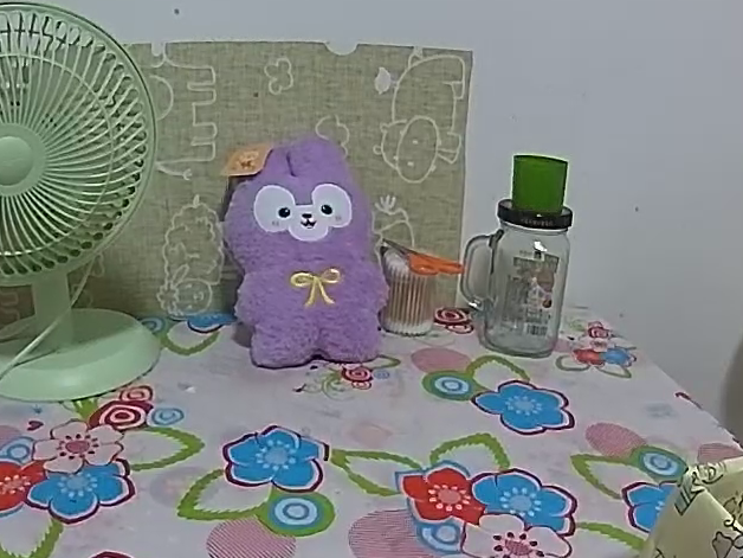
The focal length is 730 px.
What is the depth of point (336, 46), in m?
0.670
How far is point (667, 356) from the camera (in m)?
0.859
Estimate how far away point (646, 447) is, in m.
0.517
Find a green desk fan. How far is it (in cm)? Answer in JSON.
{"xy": [14, 126], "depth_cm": 45.4}
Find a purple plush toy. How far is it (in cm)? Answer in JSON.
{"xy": [297, 228], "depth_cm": 63.9}
